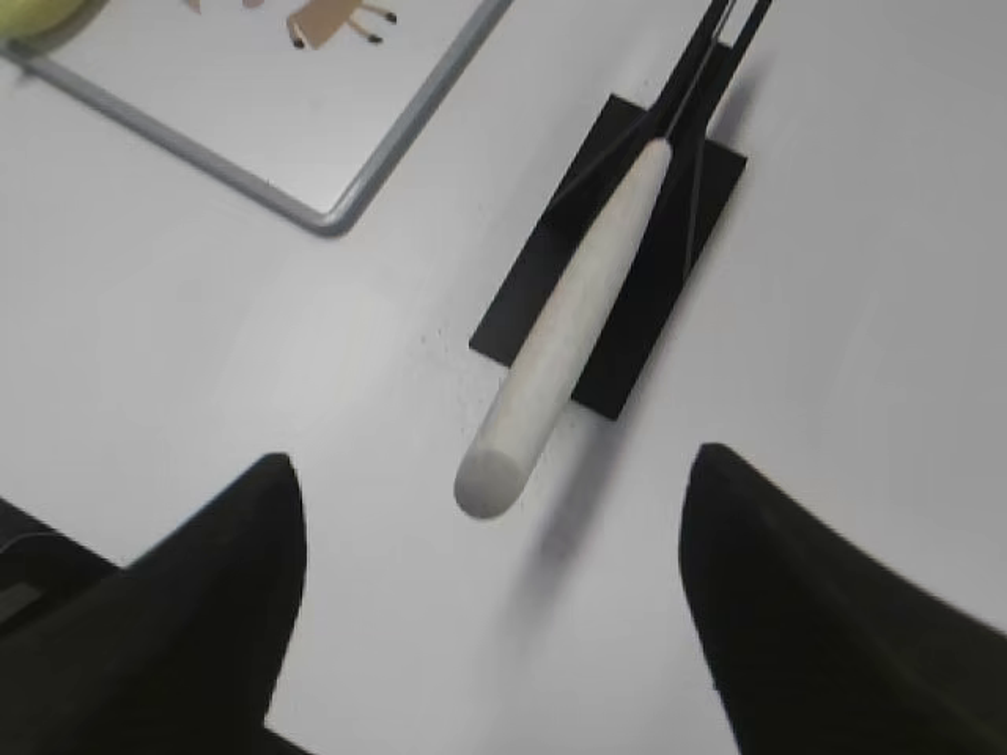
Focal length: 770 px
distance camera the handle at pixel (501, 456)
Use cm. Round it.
about 21 cm
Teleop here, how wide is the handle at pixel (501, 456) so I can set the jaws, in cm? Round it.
about 2 cm
